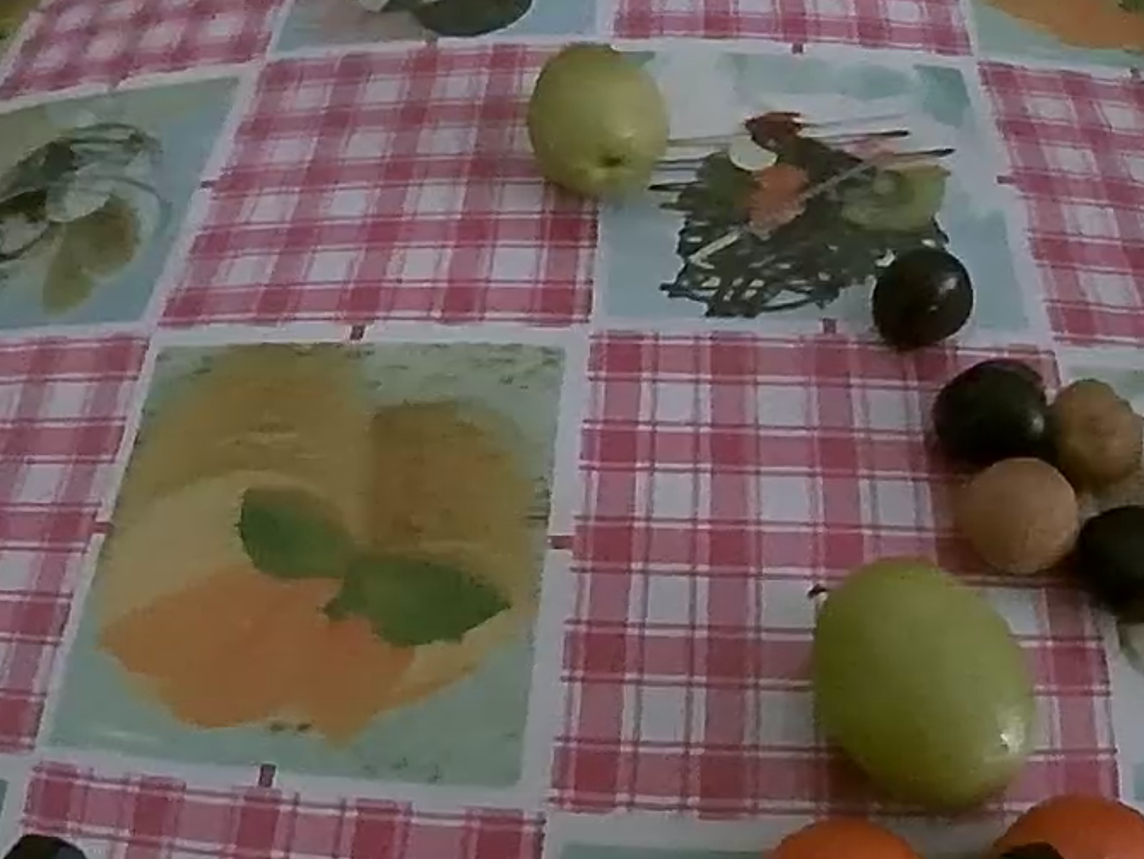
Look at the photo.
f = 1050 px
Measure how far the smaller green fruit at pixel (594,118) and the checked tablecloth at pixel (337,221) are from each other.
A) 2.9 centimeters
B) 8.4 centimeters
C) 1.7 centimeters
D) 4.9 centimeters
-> B
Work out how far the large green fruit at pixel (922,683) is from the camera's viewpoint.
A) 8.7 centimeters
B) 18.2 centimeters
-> B
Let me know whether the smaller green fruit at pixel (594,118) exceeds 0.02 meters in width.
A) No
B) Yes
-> B
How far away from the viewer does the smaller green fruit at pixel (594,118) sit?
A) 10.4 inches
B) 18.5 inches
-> A
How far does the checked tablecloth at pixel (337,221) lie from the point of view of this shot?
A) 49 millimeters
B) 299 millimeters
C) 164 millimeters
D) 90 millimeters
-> B
